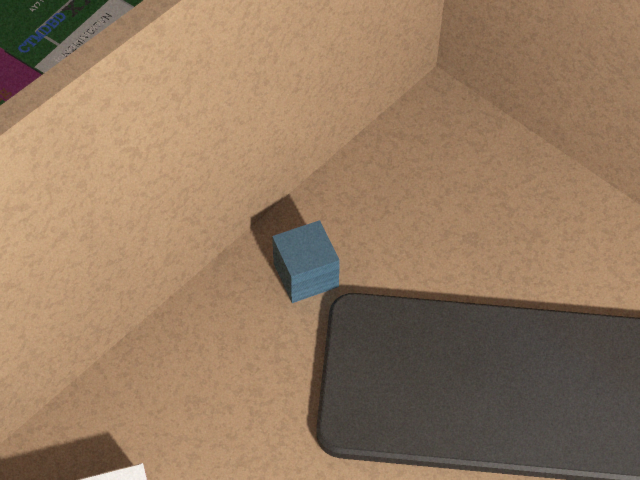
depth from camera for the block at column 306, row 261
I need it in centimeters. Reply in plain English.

The block at column 306, row 261 has a depth from the camera of 56.9cm.

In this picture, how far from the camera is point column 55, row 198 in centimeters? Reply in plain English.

Looking through the camera, point column 55, row 198 is about 47.0cm away.

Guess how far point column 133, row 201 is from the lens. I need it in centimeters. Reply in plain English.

Point column 133, row 201 has a depth from the camera of 51.2cm.

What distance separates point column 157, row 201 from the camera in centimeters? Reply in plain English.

The z-distance from the camera to point column 157, row 201 is 52.6cm.

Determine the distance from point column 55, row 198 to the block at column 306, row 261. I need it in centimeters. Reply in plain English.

distance from point column 55, row 198 to the block at column 306, row 261 is roughly 13.5cm

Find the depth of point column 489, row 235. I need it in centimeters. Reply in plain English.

Point column 489, row 235 has a depth from the camera of 60.4cm.

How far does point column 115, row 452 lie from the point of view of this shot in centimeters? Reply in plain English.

Seen from the camera, point column 115, row 452 lies at a depth of 54.5cm.

